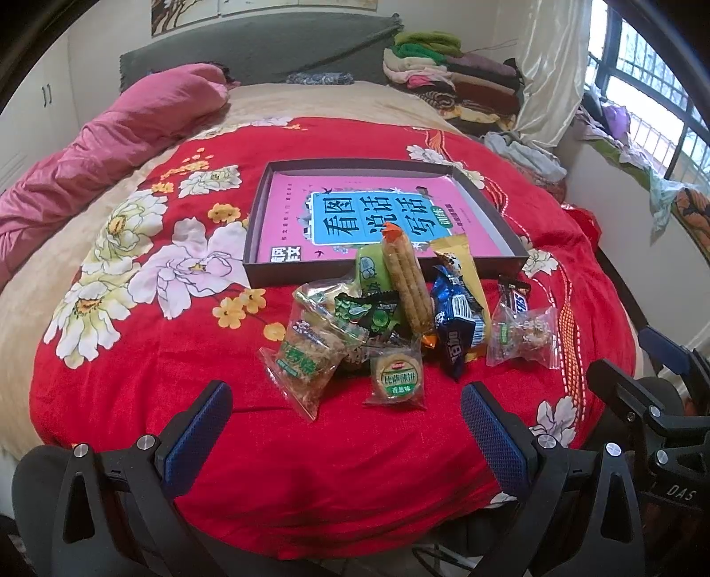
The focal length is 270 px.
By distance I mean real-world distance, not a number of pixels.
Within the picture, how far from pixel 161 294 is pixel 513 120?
6.785 ft

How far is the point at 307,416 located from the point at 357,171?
1.145ft

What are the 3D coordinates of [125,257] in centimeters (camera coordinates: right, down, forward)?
(-29.4, -6.1, 26.8)

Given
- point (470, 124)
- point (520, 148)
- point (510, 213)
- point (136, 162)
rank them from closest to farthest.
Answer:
1. point (510, 213)
2. point (136, 162)
3. point (520, 148)
4. point (470, 124)

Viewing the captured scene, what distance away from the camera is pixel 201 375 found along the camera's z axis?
0.19 meters

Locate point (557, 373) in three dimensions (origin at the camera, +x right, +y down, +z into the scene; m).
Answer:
(0.205, 0.068, 0.207)

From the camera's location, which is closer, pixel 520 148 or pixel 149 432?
pixel 149 432

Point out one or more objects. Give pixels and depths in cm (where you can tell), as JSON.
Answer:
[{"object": "red flowered blanket", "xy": [178, 400], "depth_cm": 17.7}, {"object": "long biscuit stick", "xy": [406, 284], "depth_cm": 20.0}, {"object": "pink quilt", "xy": [111, 147]}, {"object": "shallow dark box", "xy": [275, 271], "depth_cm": 22.7}, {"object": "round cracker pack", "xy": [396, 377], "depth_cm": 18.5}, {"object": "blue Oreo pack", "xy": [457, 320], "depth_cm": 18.0}]

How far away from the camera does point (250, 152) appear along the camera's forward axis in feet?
1.43

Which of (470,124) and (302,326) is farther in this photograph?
(470,124)

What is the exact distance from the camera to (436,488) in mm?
161

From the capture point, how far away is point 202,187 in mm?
319

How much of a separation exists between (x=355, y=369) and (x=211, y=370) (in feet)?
0.37

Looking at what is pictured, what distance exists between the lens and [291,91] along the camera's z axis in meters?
1.01

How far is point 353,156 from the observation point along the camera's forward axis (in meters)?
0.45

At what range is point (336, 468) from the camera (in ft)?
0.54

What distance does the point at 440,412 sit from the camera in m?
0.19

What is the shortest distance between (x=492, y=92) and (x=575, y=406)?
1932 millimetres
